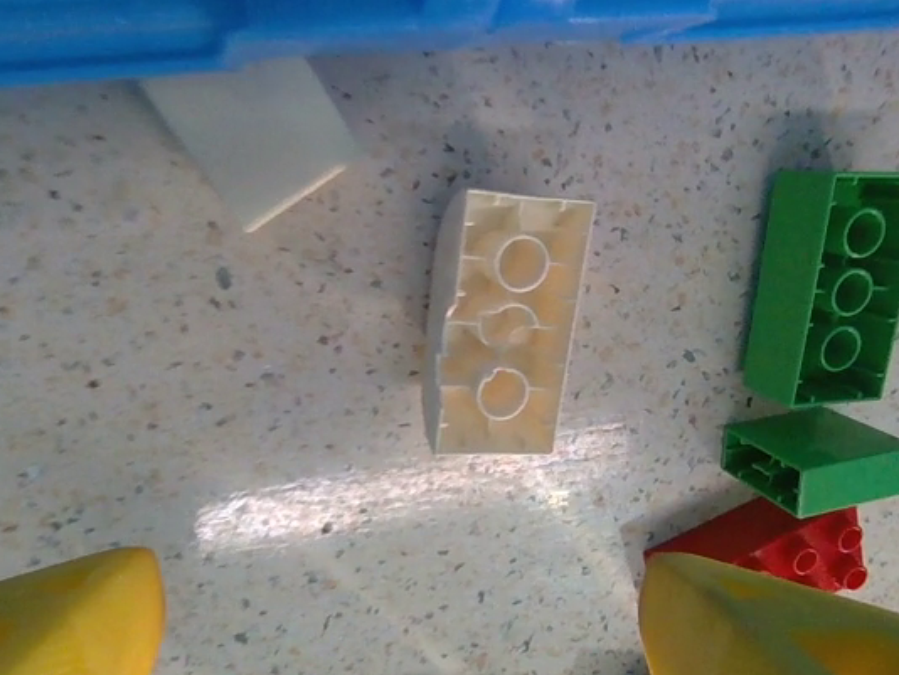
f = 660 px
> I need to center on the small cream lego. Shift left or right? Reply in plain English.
Left!
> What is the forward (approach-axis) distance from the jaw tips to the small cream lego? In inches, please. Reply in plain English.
About 3.0 inches along the axis.
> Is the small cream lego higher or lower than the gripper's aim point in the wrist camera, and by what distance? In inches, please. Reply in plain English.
Move 2.0 inches up.
